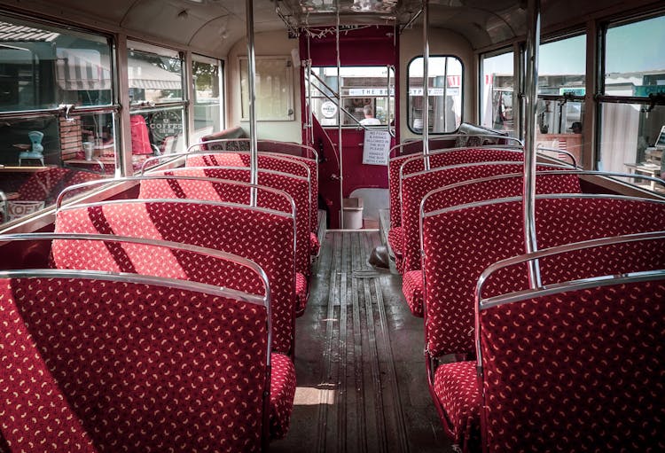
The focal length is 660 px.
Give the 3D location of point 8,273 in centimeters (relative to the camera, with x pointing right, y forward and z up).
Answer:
(-69, 141, -10)

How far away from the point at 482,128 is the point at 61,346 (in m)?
5.44

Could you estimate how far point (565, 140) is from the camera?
4500mm

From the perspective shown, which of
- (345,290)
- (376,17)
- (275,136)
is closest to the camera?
(345,290)

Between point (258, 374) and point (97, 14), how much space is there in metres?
3.21

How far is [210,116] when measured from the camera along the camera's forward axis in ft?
23.7

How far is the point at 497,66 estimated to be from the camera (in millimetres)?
6762

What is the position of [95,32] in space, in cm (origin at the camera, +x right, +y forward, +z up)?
(-143, 399, 117)

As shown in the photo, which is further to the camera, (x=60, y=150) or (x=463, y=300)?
(x=60, y=150)

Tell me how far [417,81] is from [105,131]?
4.36 m

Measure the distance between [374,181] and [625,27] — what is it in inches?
153

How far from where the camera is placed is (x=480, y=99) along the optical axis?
7.40 meters

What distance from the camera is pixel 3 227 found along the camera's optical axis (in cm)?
282

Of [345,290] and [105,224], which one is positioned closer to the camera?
[105,224]

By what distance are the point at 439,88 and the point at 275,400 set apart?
6304mm

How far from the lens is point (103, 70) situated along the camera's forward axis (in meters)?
4.14

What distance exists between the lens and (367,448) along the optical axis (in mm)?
2355

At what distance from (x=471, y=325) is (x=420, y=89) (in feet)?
19.2

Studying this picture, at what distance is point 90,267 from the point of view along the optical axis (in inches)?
83.8

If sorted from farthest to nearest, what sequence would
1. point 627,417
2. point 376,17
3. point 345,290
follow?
point 376,17
point 345,290
point 627,417

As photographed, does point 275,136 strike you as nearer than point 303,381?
No

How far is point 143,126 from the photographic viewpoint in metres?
4.83

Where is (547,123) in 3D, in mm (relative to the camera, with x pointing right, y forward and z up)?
(1563, 4812, 748)
